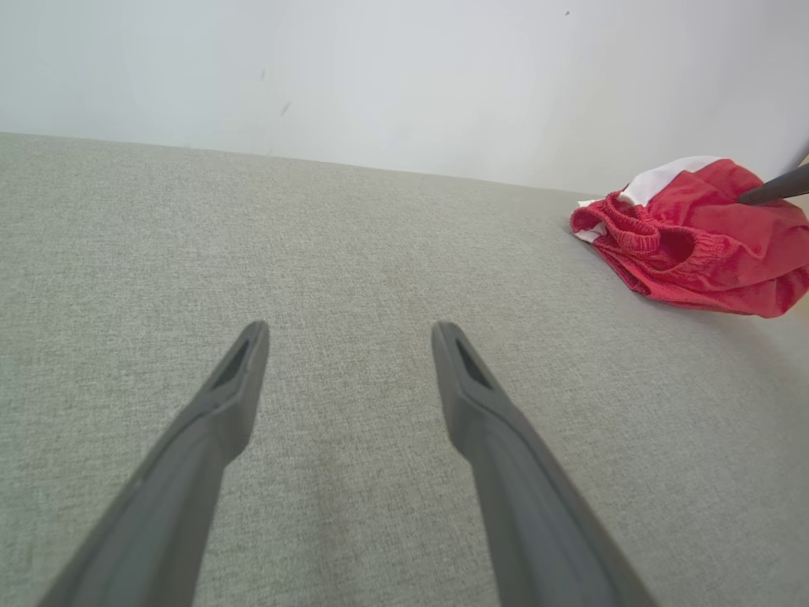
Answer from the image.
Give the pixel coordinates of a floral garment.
can't see any floral garment
